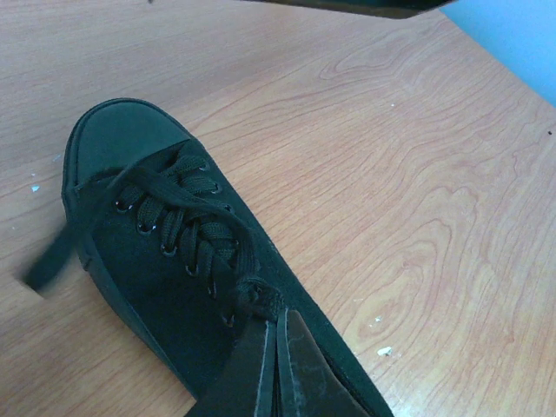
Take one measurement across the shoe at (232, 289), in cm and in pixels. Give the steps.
Actual span ≈ 17.9 cm
Edges: (63, 177), (371, 381)
Apparent span = √((371 - 63)² + (381 - 177)²) = 369 px
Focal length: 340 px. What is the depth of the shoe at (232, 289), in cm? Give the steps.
Depth = focal length · actual span / apparent span = 340 · 17.9 / 369 = 16.5 cm
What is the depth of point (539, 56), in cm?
51.4
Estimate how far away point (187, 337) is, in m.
0.150
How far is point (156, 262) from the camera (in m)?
0.161
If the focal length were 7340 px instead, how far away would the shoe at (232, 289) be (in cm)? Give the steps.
Depth = focal length · actual span / apparent span = 7340 · 17.9 / 369 = 356.1 cm
